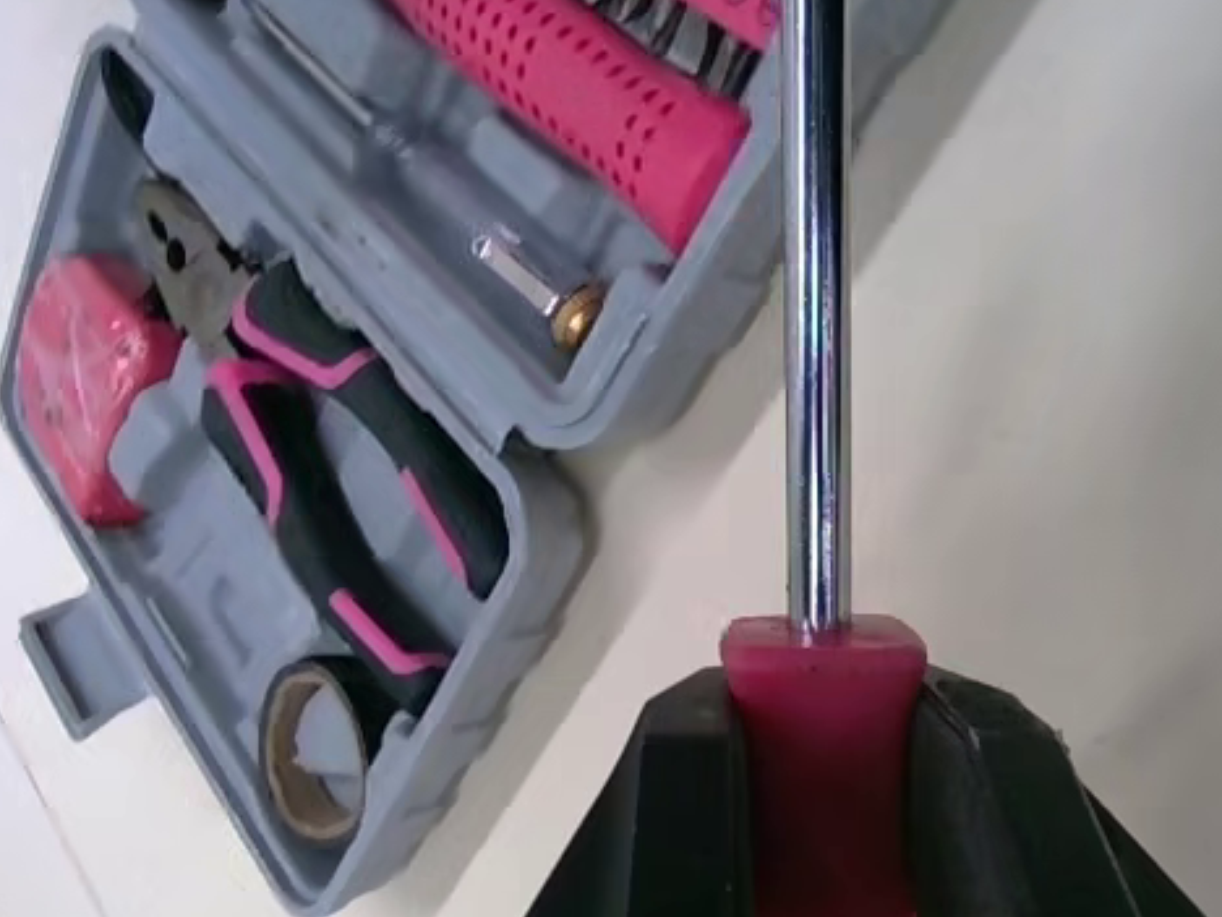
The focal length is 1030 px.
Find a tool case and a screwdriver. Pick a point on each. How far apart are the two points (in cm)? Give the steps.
Tool case: pixel (191, 617), depth ≈ 26.9 cm
Screwdriver: pixel (523, 259), depth ≈ 19.0 cm
Gap across the image ≈ 12.4 cm
Depth gap = 26.9 − 19.0 = 7.9 cm
Distance = √(gap across the image² + depth gap²) = √(12.4² + 7.9²) = 14.7 cm
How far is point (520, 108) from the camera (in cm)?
19.1
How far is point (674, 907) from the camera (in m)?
0.064
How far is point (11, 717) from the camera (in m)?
0.396
